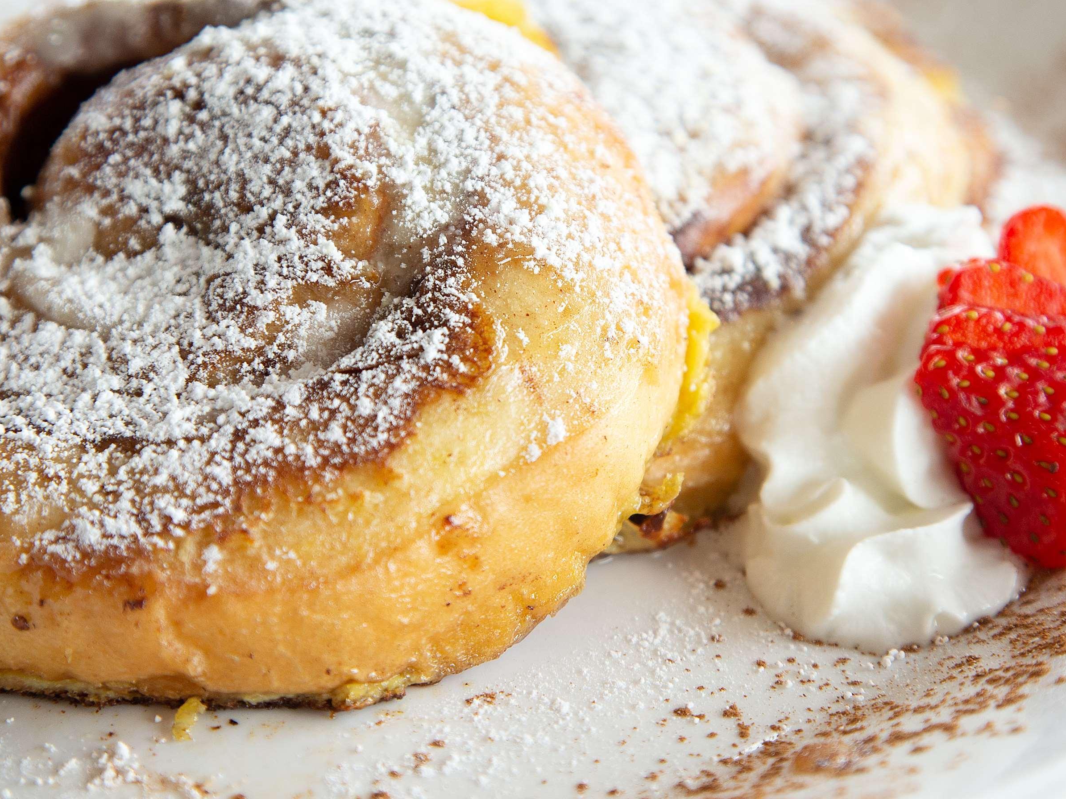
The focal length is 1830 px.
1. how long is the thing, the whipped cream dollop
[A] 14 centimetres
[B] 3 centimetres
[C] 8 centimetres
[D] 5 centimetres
[D] 5 centimetres
